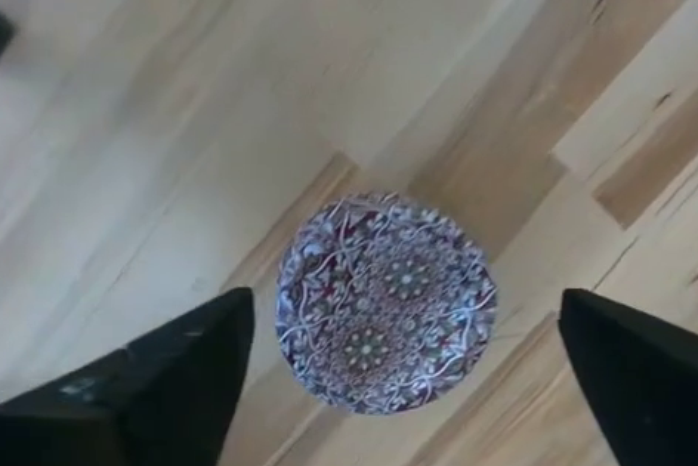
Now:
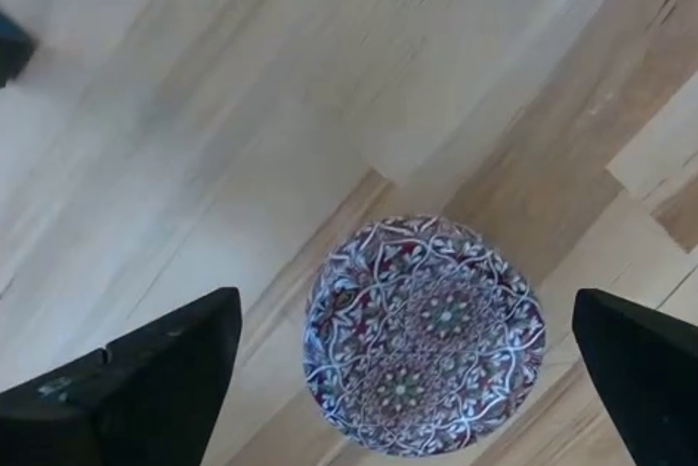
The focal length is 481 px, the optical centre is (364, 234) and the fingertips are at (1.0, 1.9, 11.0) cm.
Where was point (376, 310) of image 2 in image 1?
[342, 273]
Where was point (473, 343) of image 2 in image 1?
[432, 305]
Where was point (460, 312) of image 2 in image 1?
[419, 275]
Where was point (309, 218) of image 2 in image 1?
[278, 200]
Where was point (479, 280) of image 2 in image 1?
[436, 244]
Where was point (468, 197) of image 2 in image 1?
[426, 178]
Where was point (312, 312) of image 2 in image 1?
[283, 277]
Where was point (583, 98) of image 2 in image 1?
[528, 89]
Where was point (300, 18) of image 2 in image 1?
[270, 12]
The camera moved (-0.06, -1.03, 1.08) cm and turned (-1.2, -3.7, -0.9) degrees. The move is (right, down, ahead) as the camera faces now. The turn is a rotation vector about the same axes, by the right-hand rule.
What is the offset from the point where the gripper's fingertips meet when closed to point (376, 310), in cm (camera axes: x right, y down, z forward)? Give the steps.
Match in image 1: (342, 273)
Lens distortion: small
Without the rotation = (342, 273) rotated by (1.2, 3.7, 0.9) degrees = (373, 263)
Disparity in y = 263 − 310 = -47 px
Pixels from centre = 263 − 234 = 29 px
Depth = (focal length × move down − pixels from centre × move ahead) ÷ disparity = (481 × (-1.03) − 29 × 1.08) ÷ (-47) = (-495.43 − 31.32) ÷ (-47) = -526.75 ÷ (-47) = 11.2 cm
Right of the camera = (x − centre x) × depth ÷ focal length = (376 − 364) × 11.2 ÷ 481 = 0.3 cm
Down from the camera = (y − centre y) × depth ÷ focal length = (310 − 234) × 11.2 ÷ 481 = 1.8 cm
Offset = (right, down, depth) − fingertips = (0.3, 1.8, 11.2) − (1.0, 1.9, 11.0) = (-0.7, -0.1, 0.2) cm
Between the fingers? yes
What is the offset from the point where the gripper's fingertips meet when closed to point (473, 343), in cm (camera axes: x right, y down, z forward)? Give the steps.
Match in image 1: (432, 305)
Lens distortion: small
Without the rotation = (432, 305) rotated by (1.2, 3.7, 0.9) degrees = (463, 297)
Disparity in y = 297 − 343 = -46 px
Pixels from centre = 297 − 234 = 63 px
Depth = (focal length × move down − pixels from centre × move ahead) ÷ disparity = (481 × (-1.03) − 63 × 1.08) ÷ (-46) = (-495.43 − 68.04) ÷ (-46) = -563.47 ÷ (-46) = 12.2 cm
Right of the camera = (x − centre x) × depth ÷ focal length = (473 − 364) × 12.2 ÷ 481 = 2.8 cm
Down from the camera = (y − centre y) × depth ÷ focal length = (343 − 234) × 12.2 ÷ 481 = 2.8 cm
Offset = (right, down, depth) − fingertips = (2.8, 2.8, 12.2) − (1.0, 1.9, 11.0) = (1.8, 0.9, 1.2) cm
Between the fingers? maybe
